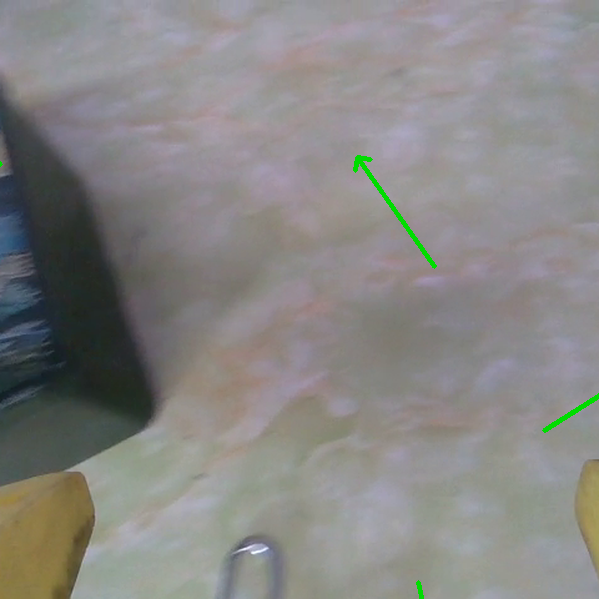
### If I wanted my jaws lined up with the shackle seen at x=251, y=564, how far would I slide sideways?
Seen from the wrist camera, the shackle seen at x=251, y=564 is offset from the fingertips by 0.033m left.

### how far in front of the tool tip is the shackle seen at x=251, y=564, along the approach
Along the tool axis, the shackle seen at x=251, y=564 sits beyond the tool tip by 0.069m.

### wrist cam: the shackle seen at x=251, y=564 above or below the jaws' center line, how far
To line the gripper up with the shackle seen at x=251, y=564 in its own frame, it must move 0.115m down.

